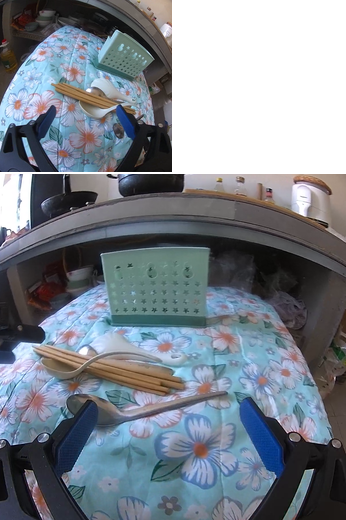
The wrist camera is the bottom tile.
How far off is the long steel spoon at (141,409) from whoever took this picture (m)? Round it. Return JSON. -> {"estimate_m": 0.18}
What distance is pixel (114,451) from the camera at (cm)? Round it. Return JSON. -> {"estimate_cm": 13}
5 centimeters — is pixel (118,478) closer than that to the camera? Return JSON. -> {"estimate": false}
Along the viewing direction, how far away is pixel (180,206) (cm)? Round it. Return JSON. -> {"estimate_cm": 33}
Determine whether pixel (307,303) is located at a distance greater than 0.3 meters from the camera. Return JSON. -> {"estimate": true}
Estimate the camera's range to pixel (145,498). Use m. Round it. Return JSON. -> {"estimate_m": 0.10}
